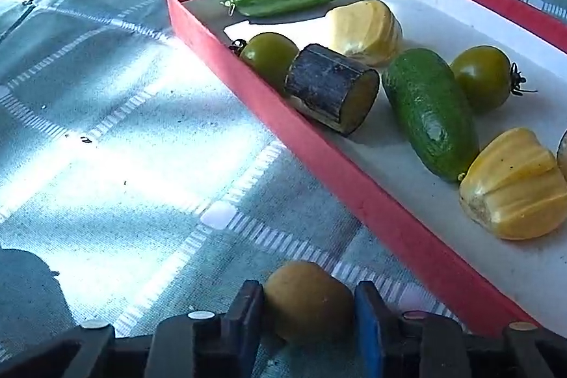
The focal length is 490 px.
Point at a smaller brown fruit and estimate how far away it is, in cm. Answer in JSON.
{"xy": [310, 309], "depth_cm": 13.0}
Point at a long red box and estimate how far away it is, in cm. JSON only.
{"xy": [345, 185], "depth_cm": 19.2}
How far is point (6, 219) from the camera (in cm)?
19.7
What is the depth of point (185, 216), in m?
0.202
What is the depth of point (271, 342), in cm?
16.2
